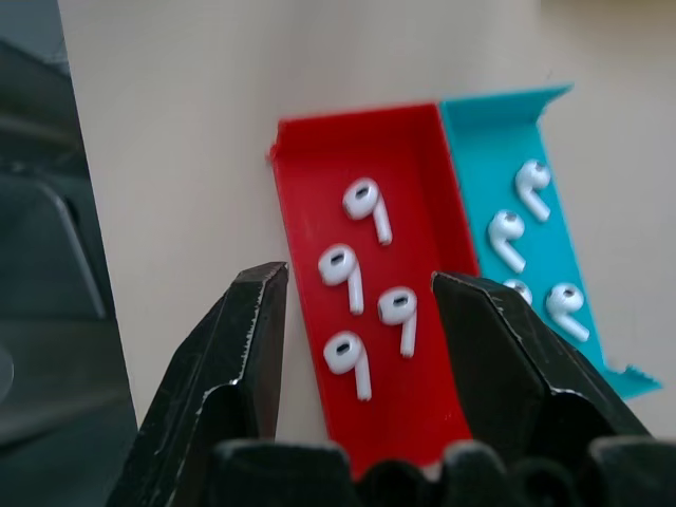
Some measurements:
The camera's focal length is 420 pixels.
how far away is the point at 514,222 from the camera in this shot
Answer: about 19.9 cm
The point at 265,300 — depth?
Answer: about 7.5 cm
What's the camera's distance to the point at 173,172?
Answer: about 18.8 cm
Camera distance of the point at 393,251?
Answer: about 19.6 cm
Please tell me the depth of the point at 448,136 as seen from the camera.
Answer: about 17.9 cm
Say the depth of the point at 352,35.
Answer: about 21.4 cm
